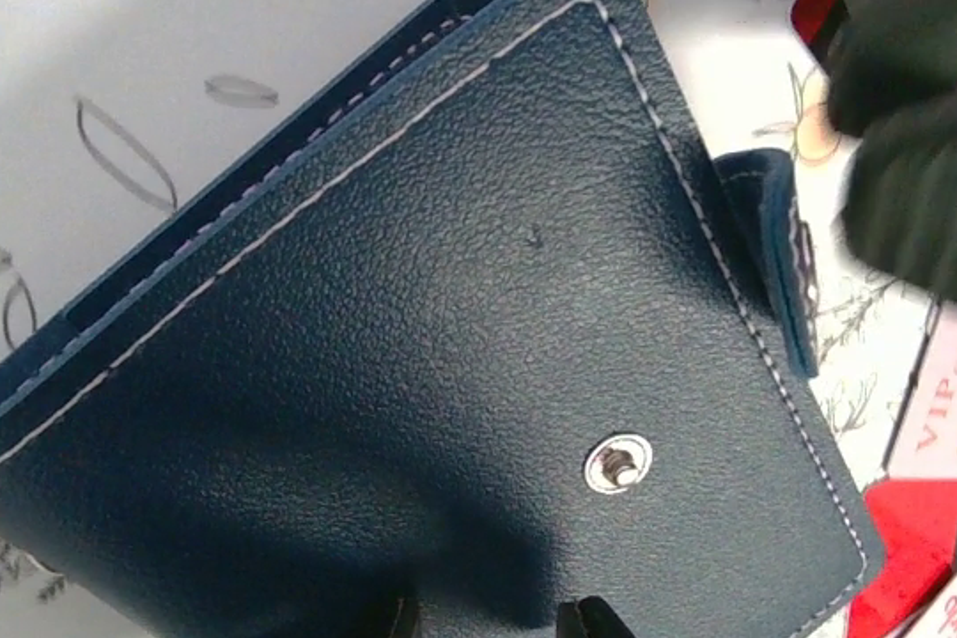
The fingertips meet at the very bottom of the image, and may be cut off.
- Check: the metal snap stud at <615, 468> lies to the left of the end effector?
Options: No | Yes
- No
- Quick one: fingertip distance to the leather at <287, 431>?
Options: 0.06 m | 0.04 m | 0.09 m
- 0.04 m
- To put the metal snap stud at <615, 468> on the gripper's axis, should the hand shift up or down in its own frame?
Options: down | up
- up
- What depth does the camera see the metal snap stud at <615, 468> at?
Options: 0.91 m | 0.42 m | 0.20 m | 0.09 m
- 0.09 m
